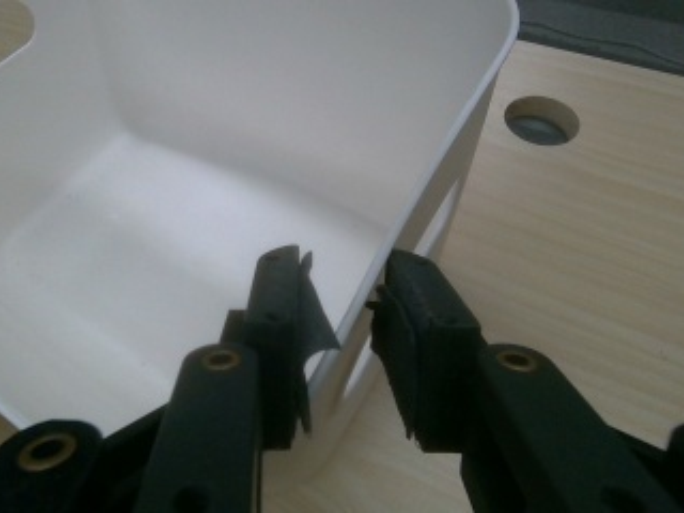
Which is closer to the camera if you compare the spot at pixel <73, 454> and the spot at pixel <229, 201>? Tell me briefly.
The spot at pixel <73, 454> is closer to the camera.
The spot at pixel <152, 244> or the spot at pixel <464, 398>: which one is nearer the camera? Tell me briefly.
That's the spot at pixel <464, 398>.
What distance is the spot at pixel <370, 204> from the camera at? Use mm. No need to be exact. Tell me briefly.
The spot at pixel <370, 204> sits about 267 millimetres away.
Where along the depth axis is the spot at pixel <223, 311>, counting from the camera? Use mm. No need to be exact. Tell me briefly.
The camera is 247 millimetres from the spot at pixel <223, 311>.
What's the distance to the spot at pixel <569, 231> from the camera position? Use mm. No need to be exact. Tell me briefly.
The spot at pixel <569, 231> sits about 285 millimetres away.
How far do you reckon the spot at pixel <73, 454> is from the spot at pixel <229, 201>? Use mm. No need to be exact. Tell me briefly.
That's roughly 241 millimetres.
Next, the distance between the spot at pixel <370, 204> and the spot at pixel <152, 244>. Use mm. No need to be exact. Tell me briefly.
It comes to 130 millimetres.
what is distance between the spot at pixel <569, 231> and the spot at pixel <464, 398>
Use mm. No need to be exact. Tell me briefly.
Close to 240 millimetres.
